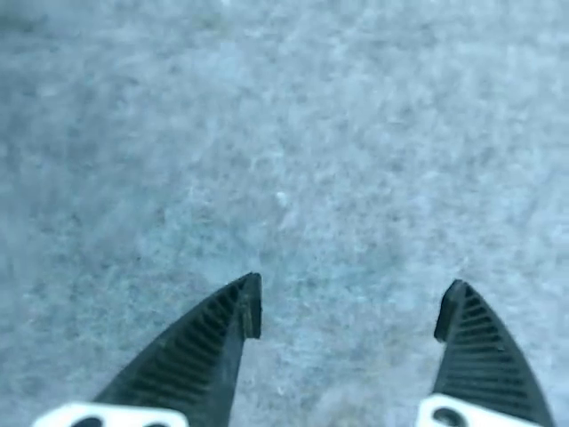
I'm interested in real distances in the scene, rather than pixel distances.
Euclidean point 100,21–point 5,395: 12.5 cm
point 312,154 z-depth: 13.5 cm
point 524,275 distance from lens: 13.7 cm
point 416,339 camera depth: 13.5 cm
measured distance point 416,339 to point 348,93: 8.6 cm
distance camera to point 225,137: 13.3 cm
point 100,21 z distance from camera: 13.2 cm
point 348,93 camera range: 13.5 cm
